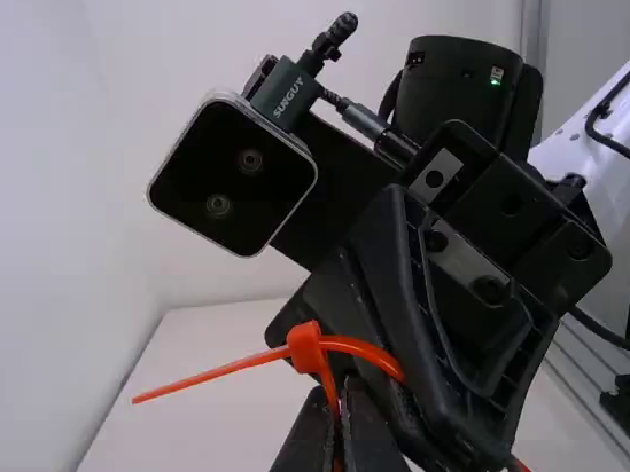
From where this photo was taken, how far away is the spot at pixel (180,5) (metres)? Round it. Estimated at 0.79 m.
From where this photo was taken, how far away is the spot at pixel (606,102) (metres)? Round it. Estimated at 0.27 m.
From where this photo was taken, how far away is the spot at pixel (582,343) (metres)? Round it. Estimated at 0.66 m.
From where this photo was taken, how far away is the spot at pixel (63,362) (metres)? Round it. Estimated at 0.62 m.
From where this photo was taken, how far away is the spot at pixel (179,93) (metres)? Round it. Estimated at 0.84 m.
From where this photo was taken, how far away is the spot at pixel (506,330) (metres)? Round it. Estimated at 0.12 m.
